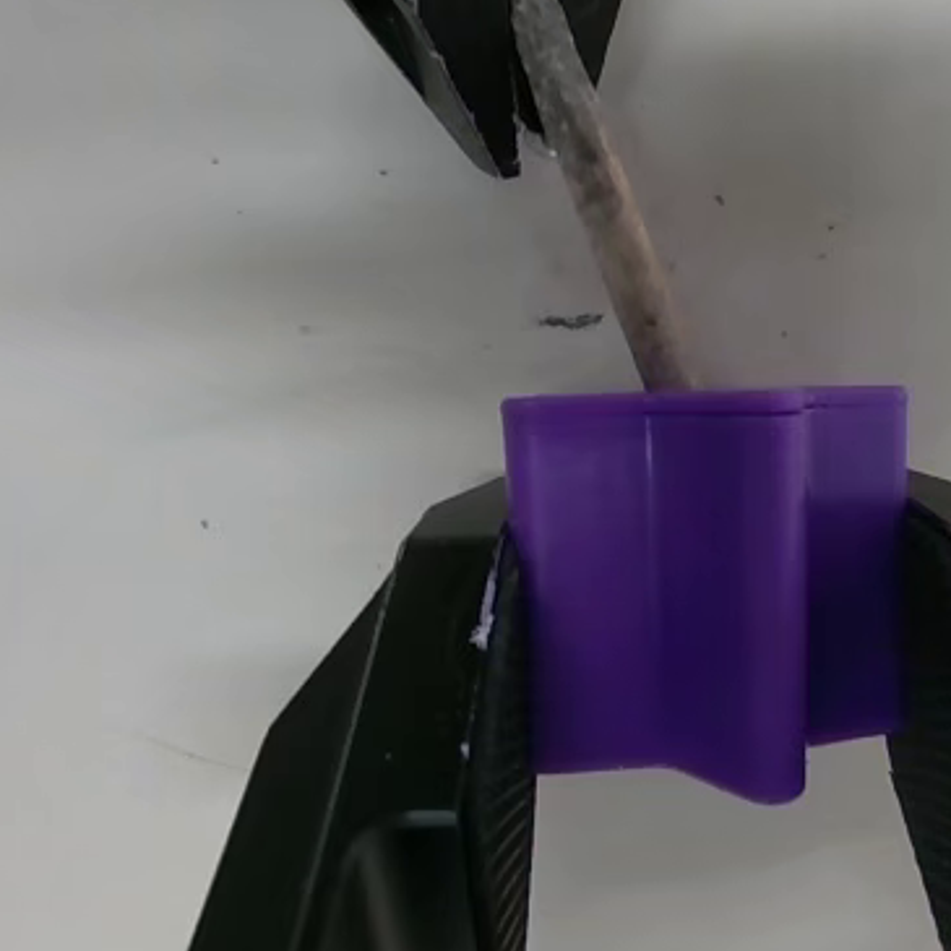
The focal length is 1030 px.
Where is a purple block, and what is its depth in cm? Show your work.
Position in the image: (681, 595)
Opposite edges: (528, 605), (900, 591)
Apparent span = sqrt((900 - 528)**2 + (605 - 591)**2) = 372 px
Actual span ~ 2.9 cm
Distance from the camera = focal length * actual span / apparent span = 1030 * 2.9 / 372 = 8.0 cm
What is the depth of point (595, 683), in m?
0.078
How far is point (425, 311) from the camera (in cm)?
9.9
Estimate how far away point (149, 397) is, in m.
0.100
